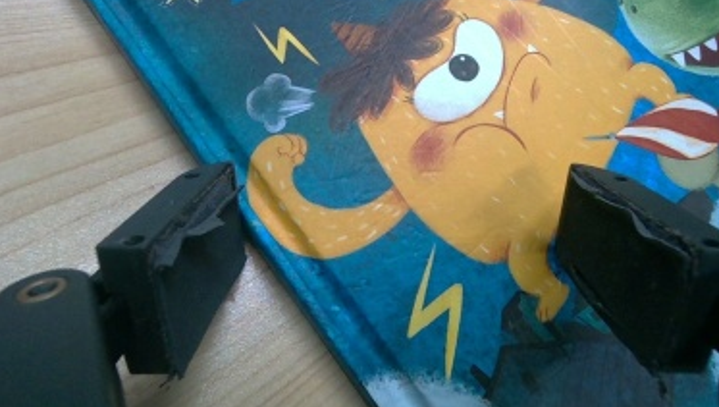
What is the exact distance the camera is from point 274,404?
9.0 centimetres

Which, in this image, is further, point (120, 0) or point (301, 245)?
point (120, 0)

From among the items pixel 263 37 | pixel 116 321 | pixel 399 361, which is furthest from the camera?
pixel 263 37

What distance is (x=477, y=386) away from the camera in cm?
8.8

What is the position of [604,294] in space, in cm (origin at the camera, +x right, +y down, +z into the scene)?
(4.8, 1.8, 8.1)

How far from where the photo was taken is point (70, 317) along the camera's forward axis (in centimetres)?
5.7

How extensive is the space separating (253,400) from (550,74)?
117 mm

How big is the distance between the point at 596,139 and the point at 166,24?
122 millimetres

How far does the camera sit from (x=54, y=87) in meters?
0.108

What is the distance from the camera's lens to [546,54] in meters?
0.124

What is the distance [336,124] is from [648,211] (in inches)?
2.73

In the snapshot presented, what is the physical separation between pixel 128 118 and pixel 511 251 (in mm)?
103

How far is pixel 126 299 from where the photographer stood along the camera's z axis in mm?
64

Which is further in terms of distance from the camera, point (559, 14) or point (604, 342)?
point (559, 14)

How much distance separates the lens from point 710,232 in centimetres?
6.5

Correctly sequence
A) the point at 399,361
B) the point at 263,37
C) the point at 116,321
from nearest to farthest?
the point at 116,321 → the point at 399,361 → the point at 263,37

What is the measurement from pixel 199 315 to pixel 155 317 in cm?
1.1

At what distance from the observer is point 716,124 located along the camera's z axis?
0.416 feet

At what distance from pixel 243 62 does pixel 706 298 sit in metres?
0.108

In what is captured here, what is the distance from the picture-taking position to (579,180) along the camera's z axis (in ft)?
0.285

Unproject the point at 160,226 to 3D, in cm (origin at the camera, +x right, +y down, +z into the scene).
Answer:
(-3.1, 0.4, 6.7)

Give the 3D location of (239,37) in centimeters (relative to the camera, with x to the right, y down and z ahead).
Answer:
(-3.2, -4.4, 11.1)

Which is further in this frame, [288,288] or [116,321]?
[288,288]
